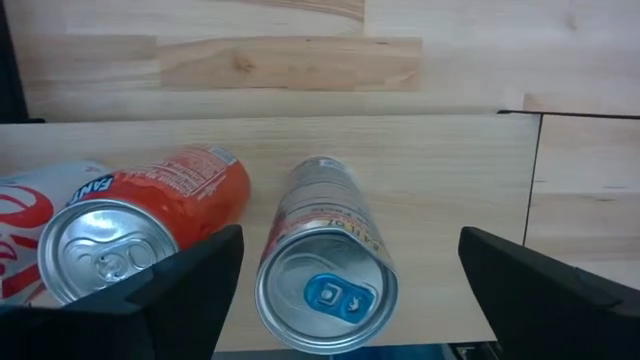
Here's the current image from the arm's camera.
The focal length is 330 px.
How far does the white-and-red can located at (x=25, y=214) sit to either side of the jaws? Use m. 0.152 metres left.
By how much should the gripper move forward to bring its tips level with the white-and-red can located at (x=25, y=214)? Use m. 0.041 metres.
Distance between end-effector fingertips and the orange can located at (x=131, y=235)? Use m. 0.082 metres.
